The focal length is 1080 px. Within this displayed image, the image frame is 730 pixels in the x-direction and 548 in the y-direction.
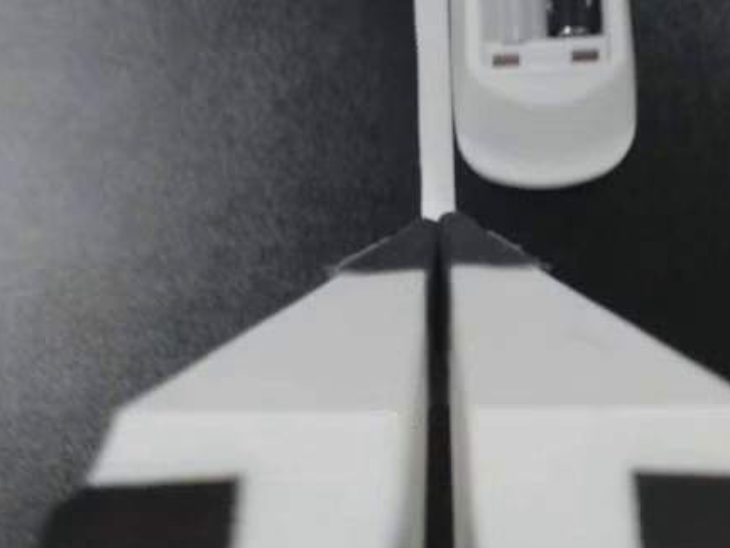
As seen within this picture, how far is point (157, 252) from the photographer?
0.29 meters

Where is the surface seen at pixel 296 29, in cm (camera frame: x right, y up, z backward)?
(-1.9, 6.8, -29.8)

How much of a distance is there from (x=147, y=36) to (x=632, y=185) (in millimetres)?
140

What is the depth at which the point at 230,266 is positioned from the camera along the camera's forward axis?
0.963 feet

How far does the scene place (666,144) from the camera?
28.7 cm

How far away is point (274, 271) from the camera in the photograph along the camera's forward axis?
29.3cm

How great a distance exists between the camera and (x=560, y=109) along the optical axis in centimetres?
26.7

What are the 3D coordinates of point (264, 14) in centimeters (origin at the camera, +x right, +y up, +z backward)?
(-2.8, 7.2, -29.9)

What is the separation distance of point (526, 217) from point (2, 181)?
144 mm

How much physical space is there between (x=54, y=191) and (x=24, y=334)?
0.130ft

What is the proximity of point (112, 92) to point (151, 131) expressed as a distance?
1.6 centimetres

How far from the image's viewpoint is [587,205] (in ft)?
0.94

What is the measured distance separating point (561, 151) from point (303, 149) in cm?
7.0

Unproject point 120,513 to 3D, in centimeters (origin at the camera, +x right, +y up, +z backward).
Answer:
(-1.4, -1.3, -6.1)

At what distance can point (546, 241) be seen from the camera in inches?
11.32

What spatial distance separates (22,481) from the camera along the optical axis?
0.966 feet

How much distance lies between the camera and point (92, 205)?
0.977 feet

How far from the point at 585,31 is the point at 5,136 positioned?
0.524 ft
